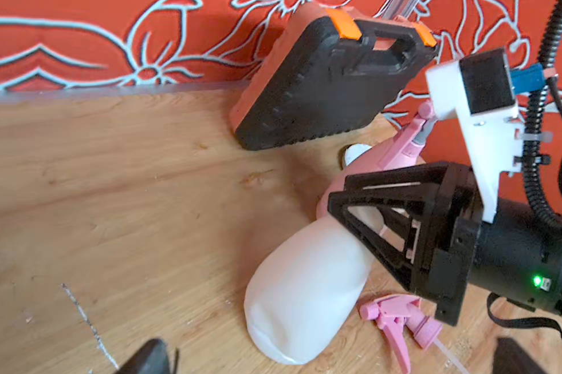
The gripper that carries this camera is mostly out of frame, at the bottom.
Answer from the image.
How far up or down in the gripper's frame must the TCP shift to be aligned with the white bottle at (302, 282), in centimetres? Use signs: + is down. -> 13.6
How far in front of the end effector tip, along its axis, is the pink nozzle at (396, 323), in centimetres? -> 21.4
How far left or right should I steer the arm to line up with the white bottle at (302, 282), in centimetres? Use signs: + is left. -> 2.4
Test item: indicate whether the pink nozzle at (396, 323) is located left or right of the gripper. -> right
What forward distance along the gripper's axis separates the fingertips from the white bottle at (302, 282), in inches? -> 6.0
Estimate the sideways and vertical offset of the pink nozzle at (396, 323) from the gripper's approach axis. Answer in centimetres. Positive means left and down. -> -6.4, 25.4
